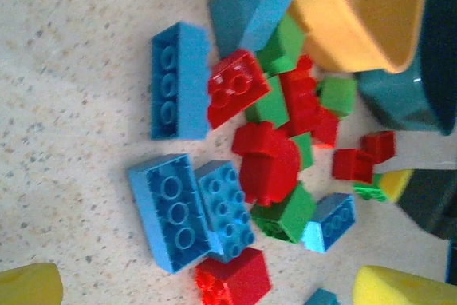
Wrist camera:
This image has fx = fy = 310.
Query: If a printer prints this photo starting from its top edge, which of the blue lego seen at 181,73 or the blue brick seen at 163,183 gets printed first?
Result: the blue lego
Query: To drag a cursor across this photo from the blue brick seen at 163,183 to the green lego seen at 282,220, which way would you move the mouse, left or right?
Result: right
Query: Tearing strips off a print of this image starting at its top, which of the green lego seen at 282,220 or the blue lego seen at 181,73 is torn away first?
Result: the blue lego
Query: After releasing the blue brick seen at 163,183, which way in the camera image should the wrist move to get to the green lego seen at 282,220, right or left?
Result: right
